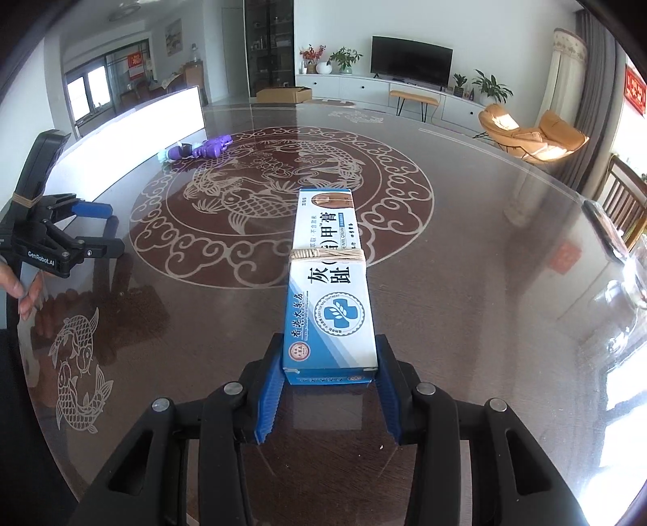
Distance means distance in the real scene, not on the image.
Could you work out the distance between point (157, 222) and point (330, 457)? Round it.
roughly 24 centimetres

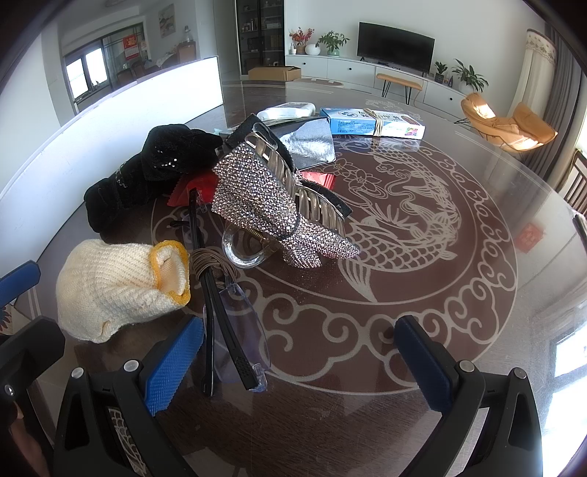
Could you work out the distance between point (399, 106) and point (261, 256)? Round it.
roughly 43 centimetres

